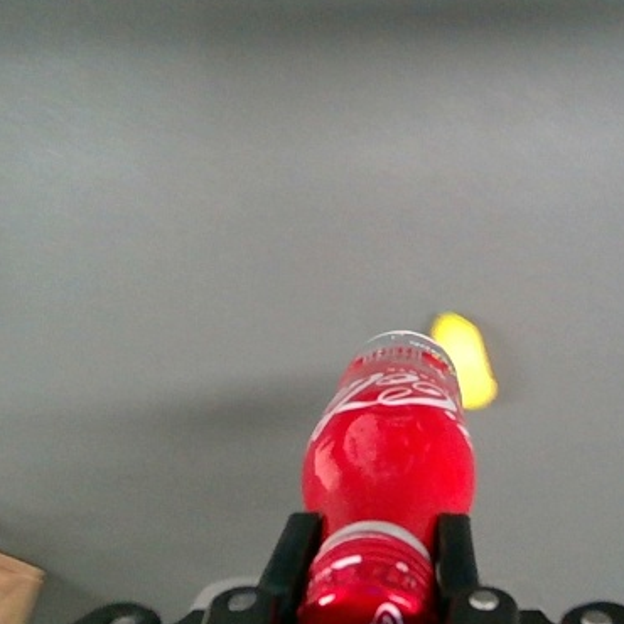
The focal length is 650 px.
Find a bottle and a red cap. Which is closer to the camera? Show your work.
Bottle: at (390, 454), depth ≈ 15.7 cm
Red cap: at (366, 614), depth ≈ 11.1 cm
Depths: 11.1 < 15.7
Closer to the camera: red cap
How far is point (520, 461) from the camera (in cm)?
61.8
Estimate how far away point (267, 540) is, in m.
0.625
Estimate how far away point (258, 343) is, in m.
0.589
